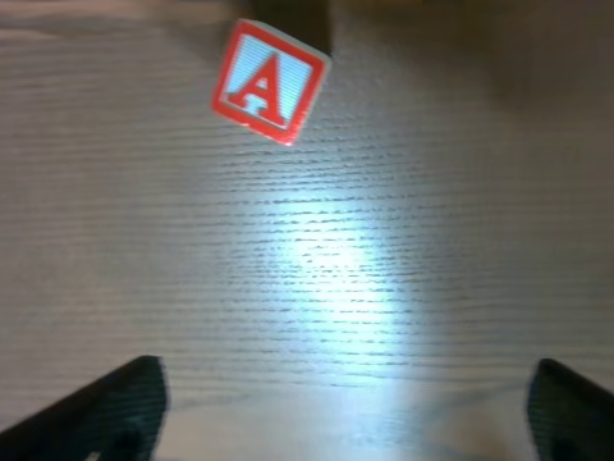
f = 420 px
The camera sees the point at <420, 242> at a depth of 181 mm.
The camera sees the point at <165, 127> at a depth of 172 mm.
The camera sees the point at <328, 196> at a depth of 177 mm.
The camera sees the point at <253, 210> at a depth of 183 mm.
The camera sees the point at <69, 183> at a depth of 188 mm.
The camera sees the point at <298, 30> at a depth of 151 mm.
